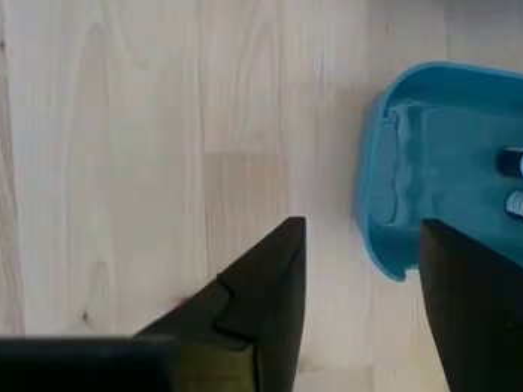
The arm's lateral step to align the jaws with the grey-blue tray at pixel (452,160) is 6.6 cm to the right.
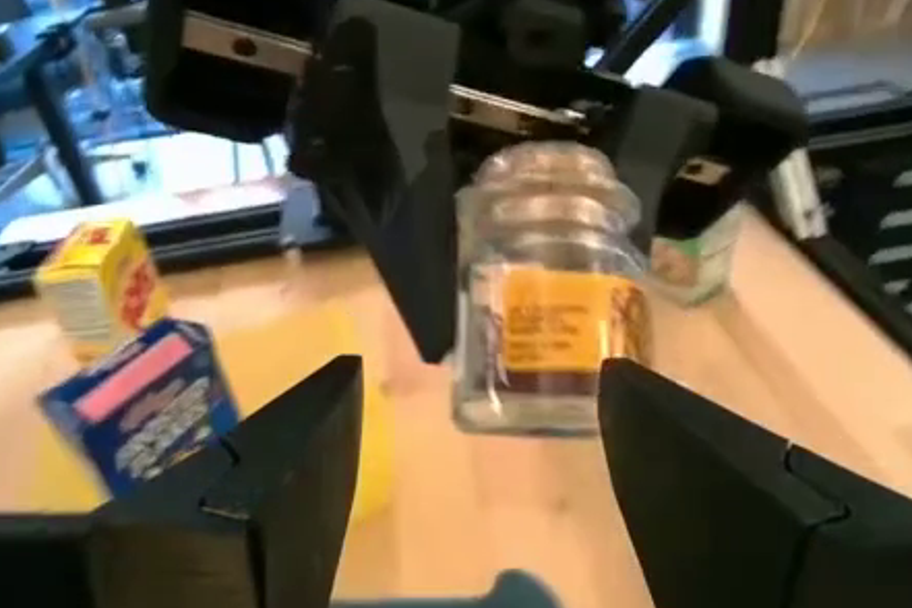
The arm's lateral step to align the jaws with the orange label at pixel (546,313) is 1.4 cm to the right.
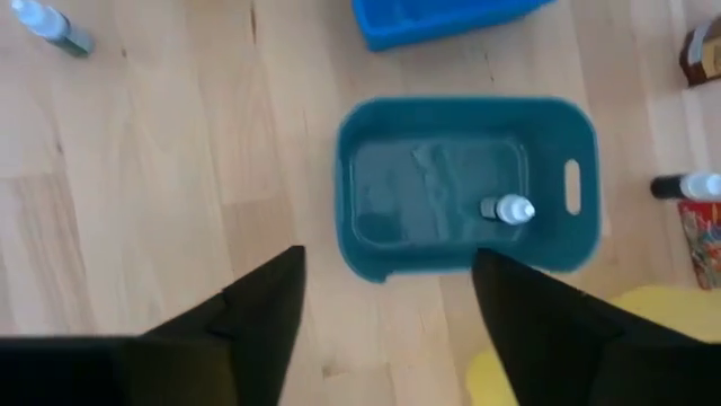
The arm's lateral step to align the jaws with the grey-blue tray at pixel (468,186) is 6.8 cm to the right.
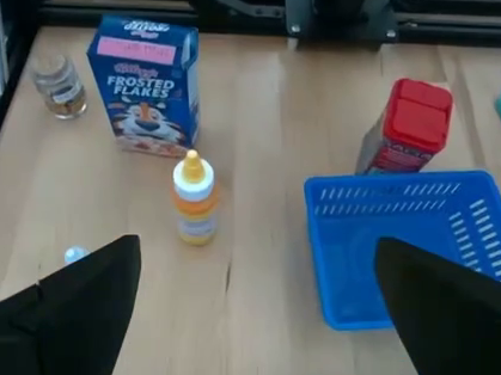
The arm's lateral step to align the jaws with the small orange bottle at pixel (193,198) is 3.3 cm to the left.
